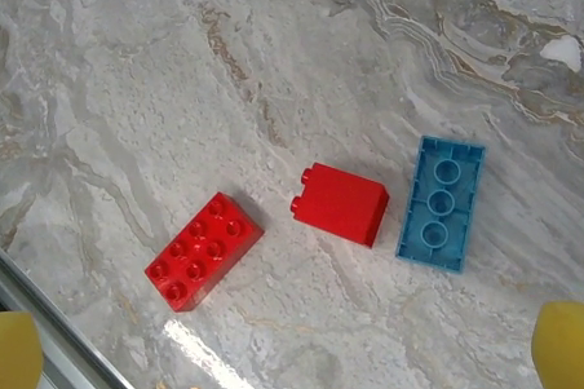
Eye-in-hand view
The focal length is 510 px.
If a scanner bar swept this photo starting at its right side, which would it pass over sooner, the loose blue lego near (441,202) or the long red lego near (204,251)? The loose blue lego
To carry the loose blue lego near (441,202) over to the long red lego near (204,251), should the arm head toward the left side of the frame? Yes
